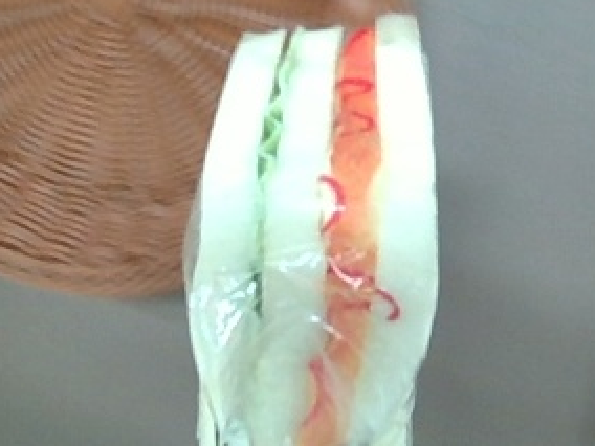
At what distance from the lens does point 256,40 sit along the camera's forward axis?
7.93 inches

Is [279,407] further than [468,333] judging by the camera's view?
No

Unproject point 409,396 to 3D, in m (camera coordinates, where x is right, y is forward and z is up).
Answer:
(0.021, 0.150, -0.032)

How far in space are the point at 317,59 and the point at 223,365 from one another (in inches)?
3.05

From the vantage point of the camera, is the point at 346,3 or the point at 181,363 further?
the point at 181,363

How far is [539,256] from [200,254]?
0.963 ft

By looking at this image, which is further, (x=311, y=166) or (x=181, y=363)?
(x=181, y=363)

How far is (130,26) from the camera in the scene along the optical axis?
16.57 inches

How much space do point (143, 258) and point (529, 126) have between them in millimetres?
206

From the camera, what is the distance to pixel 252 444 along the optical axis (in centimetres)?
14.2

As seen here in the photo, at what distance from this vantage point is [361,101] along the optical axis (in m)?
0.176

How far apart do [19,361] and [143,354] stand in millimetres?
73

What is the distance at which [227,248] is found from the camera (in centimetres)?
16.2

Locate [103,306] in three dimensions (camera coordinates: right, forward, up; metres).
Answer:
(-0.107, 0.462, -0.046)

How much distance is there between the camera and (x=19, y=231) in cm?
42.4

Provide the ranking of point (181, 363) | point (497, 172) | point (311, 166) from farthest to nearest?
point (181, 363) > point (497, 172) > point (311, 166)

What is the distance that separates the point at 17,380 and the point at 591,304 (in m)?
0.323

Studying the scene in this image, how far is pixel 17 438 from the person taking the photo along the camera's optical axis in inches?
19.06

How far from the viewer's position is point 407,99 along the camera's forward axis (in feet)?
0.565

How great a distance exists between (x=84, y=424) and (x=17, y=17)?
22.7cm

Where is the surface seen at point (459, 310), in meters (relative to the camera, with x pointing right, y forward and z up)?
(0.087, 0.430, -0.047)

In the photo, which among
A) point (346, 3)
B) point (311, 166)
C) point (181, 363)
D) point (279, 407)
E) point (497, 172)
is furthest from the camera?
point (181, 363)

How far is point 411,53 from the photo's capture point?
0.592 feet
